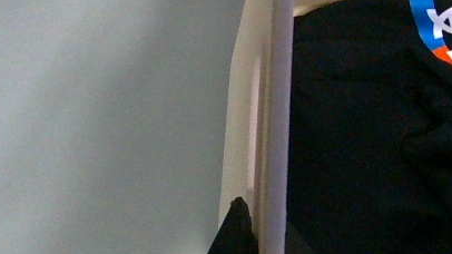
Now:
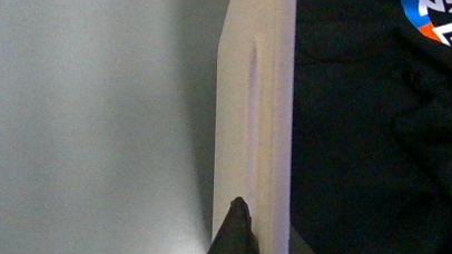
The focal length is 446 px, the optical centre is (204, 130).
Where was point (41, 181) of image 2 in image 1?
[55, 164]
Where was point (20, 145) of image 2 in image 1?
[34, 126]
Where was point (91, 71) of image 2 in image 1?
[109, 51]
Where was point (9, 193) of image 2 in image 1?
[22, 176]
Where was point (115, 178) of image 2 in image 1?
[132, 163]
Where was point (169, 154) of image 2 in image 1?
[189, 138]
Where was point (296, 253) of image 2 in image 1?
on the gripper
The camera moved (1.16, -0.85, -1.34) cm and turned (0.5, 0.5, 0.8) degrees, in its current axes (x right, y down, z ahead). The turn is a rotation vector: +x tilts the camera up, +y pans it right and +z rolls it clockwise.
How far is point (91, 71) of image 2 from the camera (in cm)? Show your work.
In image 1: (109, 51)
Lens distortion: small
Without the rotation = (109, 51) rotated by (-0.5, -0.5, -0.8) degrees = (104, 56)
Shift in y = 56 - 71 = -15 px
Pixels from centre = 56 - 130 = -74 px
Depth = (focal length · move down - pixels from centre · move ahead) / shift = (446 · (-0.85) - (-74) · (-1.34)) / (-15) = (-379.1 - 99.16) / (-15) = -478.26 / (-15) = 31.9 cm
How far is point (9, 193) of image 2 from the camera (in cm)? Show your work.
In image 1: (22, 176)
Lens distortion: small
Without the rotation = (22, 176) rotated by (-0.5, -0.5, -0.8) degrees = (18, 183)
Shift in y = 183 - 193 = -10 px
Pixels from centre = 183 - 130 = 53 px
Depth = (focal length · move down - pixels from centre · move ahead) / shift = (446 · (-0.85) - 53 · (-1.34)) / (-10) = (-379.1 - (-71.02)) / (-10) = -308.08 / (-10) = 30.8 cm
